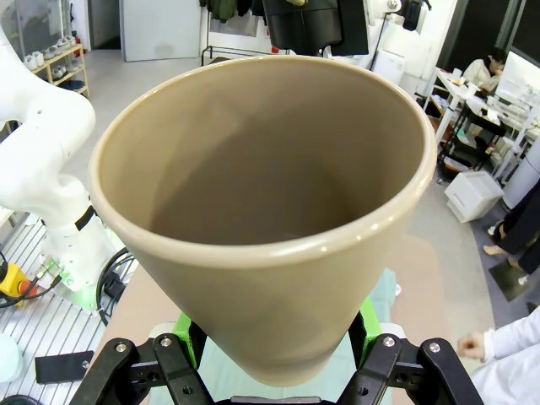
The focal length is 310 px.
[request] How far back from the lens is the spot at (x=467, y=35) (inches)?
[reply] 106.5 in.
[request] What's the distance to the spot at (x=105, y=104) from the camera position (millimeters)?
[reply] 2586 mm.
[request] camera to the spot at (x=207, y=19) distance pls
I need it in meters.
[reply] 3.178 m.
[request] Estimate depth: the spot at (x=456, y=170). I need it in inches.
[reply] 92.8 in.
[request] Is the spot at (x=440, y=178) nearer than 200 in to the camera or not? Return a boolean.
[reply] True
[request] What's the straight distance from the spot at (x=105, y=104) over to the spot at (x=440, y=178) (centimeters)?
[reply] 320.2 cm.
